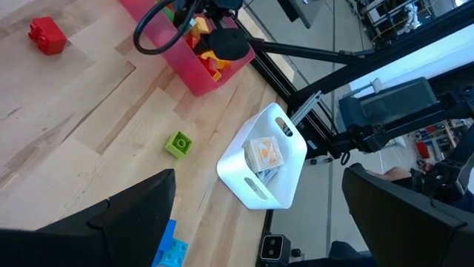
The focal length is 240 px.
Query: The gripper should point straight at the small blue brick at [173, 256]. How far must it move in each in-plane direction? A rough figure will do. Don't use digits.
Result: Left: ten centimetres, down: twenty centimetres
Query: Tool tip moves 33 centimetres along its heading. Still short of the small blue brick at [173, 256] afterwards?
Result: Nope
